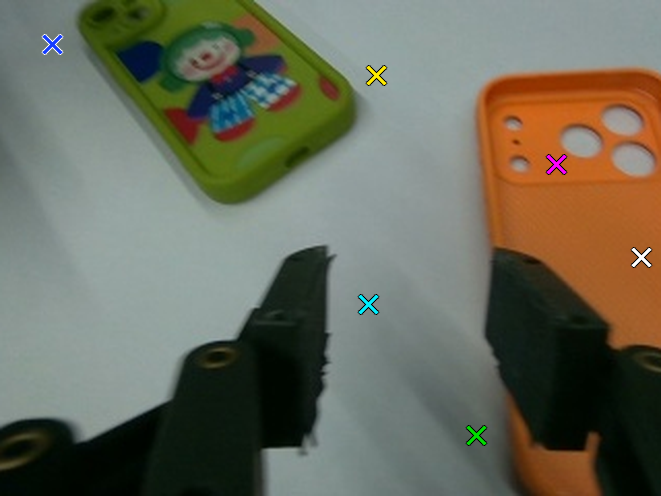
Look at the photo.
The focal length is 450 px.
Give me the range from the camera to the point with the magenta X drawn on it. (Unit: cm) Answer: 16.7 cm.
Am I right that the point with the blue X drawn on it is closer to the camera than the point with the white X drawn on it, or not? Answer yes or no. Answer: No.
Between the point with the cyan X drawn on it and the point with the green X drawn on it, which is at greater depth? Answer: The point with the cyan X drawn on it.
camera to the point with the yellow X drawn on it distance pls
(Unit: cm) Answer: 20.4 cm.
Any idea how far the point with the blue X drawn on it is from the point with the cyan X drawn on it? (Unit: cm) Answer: 23.2 cm.
